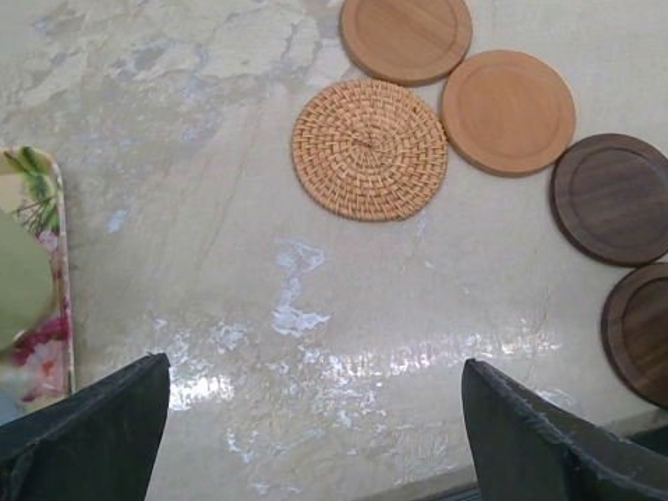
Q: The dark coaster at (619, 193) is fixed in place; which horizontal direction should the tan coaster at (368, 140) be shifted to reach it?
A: Right.
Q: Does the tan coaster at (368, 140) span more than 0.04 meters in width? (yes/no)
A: Yes.
